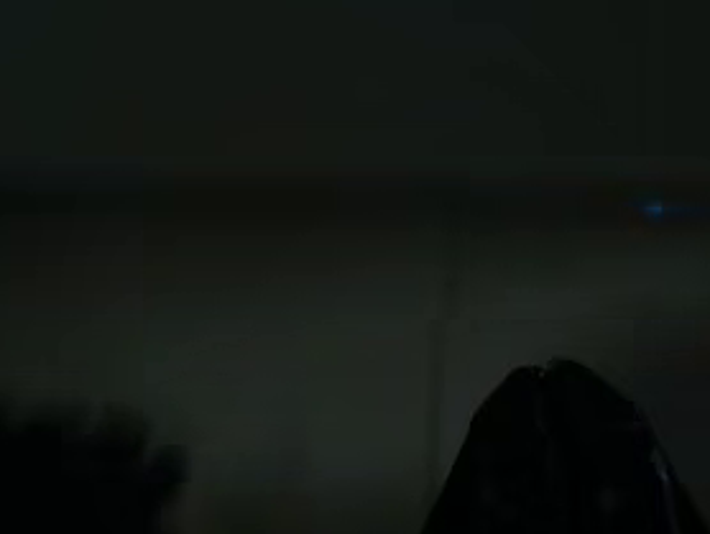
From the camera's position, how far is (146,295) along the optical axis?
84.5 cm

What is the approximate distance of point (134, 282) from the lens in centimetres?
84.8

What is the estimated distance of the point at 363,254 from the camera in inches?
31.88

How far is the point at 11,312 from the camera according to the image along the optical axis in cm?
85.9

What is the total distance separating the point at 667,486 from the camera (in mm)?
82

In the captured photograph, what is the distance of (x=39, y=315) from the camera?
856 millimetres

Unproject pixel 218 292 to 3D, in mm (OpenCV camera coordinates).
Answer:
(-107, 21, 834)

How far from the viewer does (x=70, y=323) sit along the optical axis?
85.2 cm

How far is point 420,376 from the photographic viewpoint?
0.78 metres

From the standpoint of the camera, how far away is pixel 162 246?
0.85 m
